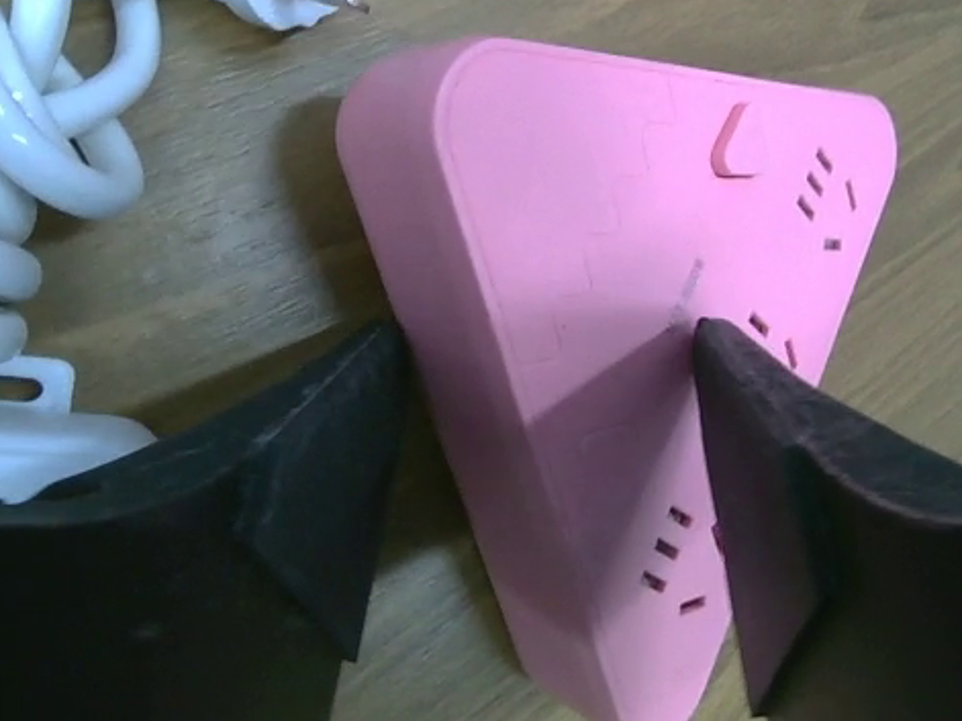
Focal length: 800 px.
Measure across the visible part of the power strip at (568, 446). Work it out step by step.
True size: about 11.7 cm
Opposite edges: (532, 675), (630, 60)
Apparent size = sqrt((630 - 532)^2 + (675 - 60)^2) = 623 px
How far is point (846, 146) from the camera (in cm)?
18.1
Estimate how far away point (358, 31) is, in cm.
15.4
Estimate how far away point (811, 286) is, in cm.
17.3
